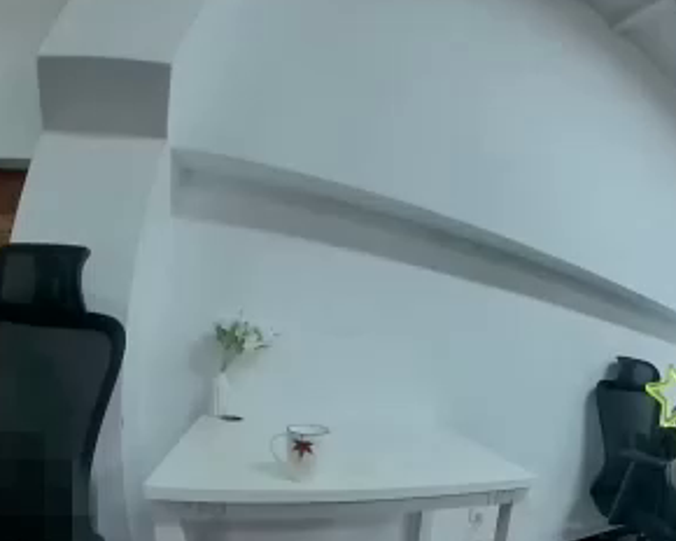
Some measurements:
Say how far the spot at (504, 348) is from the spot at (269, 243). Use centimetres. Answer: 92.2
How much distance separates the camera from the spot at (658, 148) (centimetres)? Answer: 146.7
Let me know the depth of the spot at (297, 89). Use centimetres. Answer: 111.8
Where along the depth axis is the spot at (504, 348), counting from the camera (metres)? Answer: 1.240
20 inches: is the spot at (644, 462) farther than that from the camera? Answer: yes
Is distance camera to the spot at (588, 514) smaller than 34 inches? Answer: no
